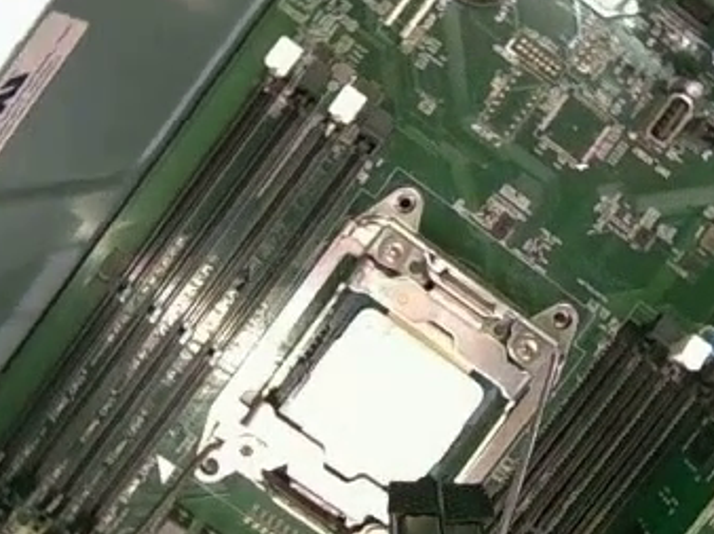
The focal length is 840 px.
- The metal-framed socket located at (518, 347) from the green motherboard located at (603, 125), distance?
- Around 6.8 cm.
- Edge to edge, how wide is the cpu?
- Probably around 4.5 cm.
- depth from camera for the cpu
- It's about 23.4 cm away.
